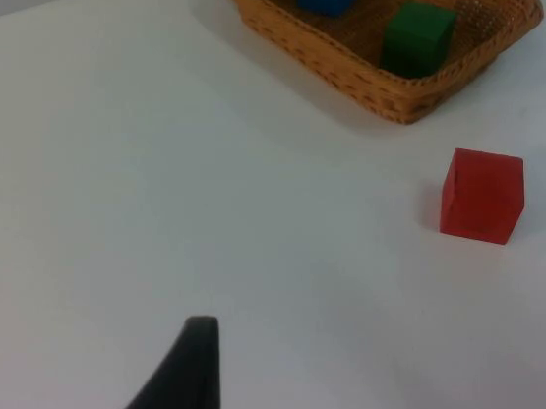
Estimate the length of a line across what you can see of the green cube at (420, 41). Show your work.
True size ≈ 6.3 cm
Endpoints: (385, 33), (448, 48)
Size in pixels = √((448 - 385)² + (48 - 33)²) = 65 px
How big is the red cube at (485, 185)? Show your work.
True size ≈ 6.7 cm
Endpoints: (475, 239), (491, 153)
Size in pixels = √((491 - 475)² + (239 - 153)²) = 87 px
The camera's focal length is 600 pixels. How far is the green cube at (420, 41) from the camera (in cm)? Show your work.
Depth = focal length × true size / size in pixels = 600 × 6.3 / 65 = 58.2 cm
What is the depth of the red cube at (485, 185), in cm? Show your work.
Depth = focal length × true size / size in pixels = 600 × 6.7 / 87 = 46.2 cm
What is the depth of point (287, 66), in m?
0.620
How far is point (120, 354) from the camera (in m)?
0.423
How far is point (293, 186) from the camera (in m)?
0.516
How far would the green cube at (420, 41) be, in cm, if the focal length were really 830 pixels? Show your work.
Depth = focal length × true size / size in pixels = 830 × 6.3 / 65 = 80.4 cm
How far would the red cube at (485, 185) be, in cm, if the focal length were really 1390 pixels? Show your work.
Depth = focal length × true size / size in pixels = 1390 × 6.7 / 87 = 107.0 cm
